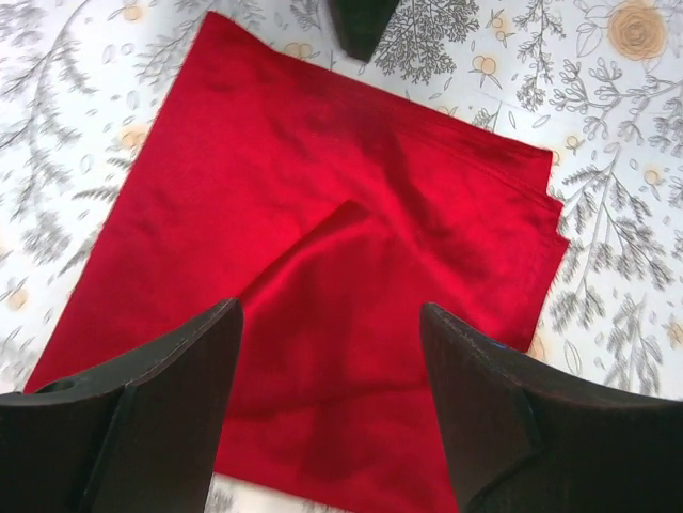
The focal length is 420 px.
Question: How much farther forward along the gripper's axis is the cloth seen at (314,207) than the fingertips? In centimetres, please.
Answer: ~9 cm

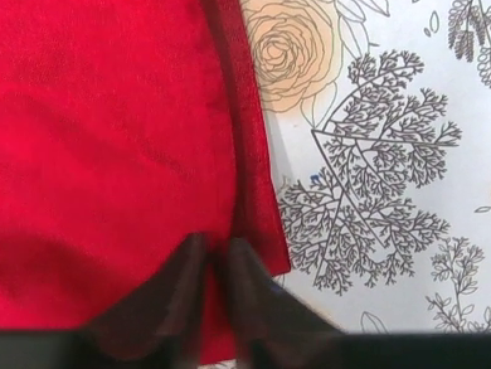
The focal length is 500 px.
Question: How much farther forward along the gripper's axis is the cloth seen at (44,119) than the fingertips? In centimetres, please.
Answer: ~4 cm

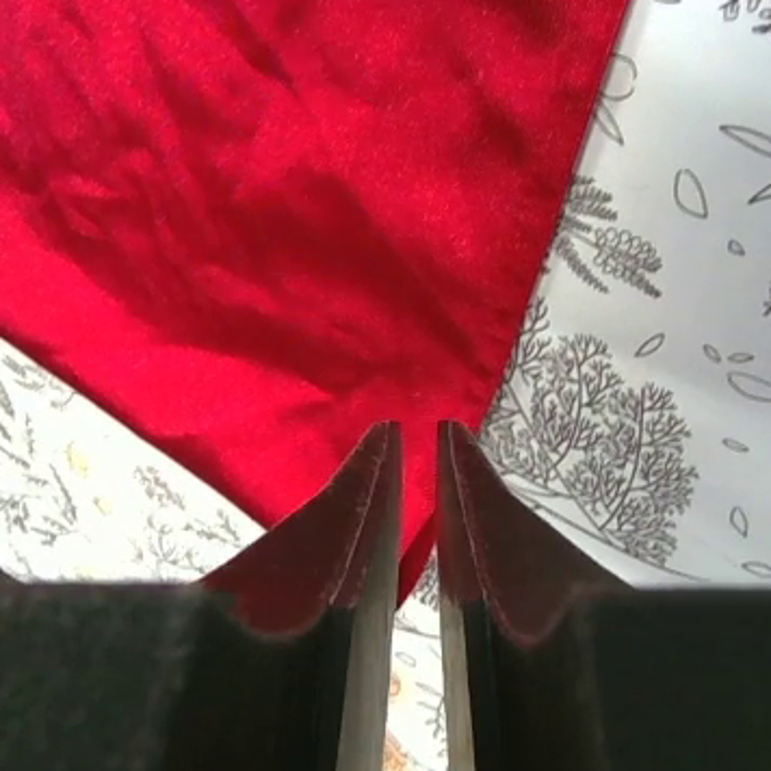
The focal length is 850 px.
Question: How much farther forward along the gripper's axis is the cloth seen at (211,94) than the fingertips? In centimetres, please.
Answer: ~8 cm

